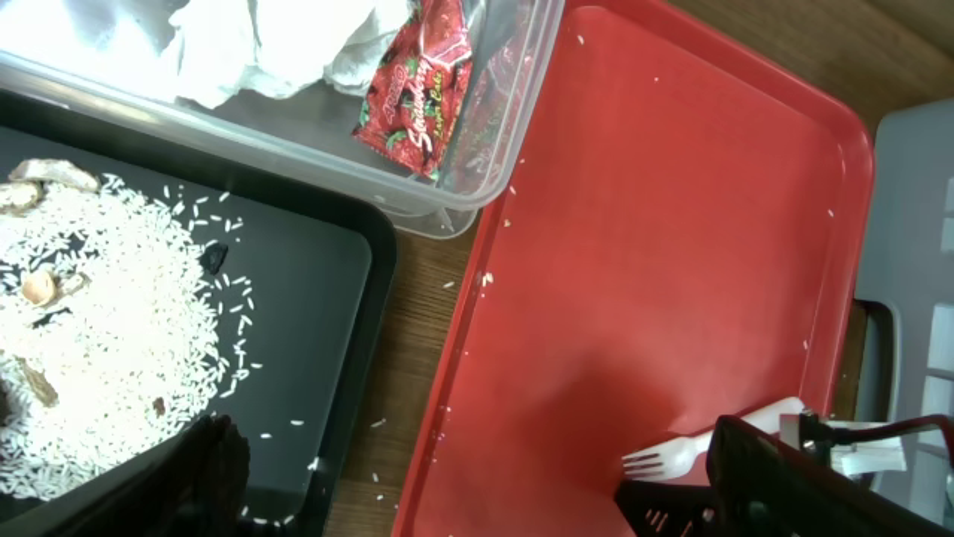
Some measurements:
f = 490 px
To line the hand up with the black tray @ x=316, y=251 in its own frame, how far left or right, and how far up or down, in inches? 3.5 in to the left and 1.4 in down.
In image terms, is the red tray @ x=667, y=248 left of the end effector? No.
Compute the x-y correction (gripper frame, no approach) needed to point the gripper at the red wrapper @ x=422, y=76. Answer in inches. 1.3 in to the left and 2.0 in up.
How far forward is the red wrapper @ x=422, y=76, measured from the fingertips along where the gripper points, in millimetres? 223 mm.
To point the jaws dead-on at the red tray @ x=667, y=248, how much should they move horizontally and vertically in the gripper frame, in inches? 5.1 in to the right and 2.4 in down.
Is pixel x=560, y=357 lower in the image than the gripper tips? No.
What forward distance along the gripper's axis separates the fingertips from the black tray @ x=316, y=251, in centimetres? 17.4 cm.
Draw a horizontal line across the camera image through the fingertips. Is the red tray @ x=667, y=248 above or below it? Above.
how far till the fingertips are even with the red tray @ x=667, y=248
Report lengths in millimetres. 238 mm.
